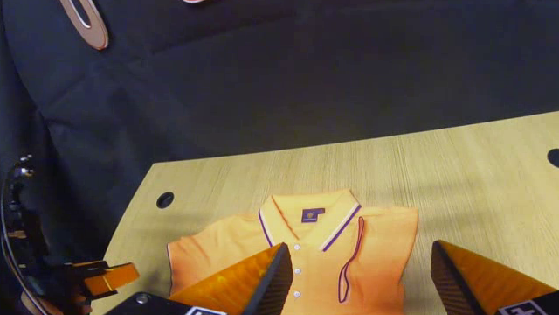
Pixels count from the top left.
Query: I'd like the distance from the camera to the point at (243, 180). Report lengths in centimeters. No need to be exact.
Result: 58 cm.
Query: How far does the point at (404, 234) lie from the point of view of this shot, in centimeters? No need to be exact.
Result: 35 cm.
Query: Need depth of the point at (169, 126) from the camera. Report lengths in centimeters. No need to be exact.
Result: 63 cm.
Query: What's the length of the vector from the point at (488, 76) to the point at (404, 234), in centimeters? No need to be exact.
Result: 32 cm.
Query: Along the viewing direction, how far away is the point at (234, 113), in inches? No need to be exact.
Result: 22 in.
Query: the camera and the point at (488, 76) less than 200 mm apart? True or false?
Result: False.
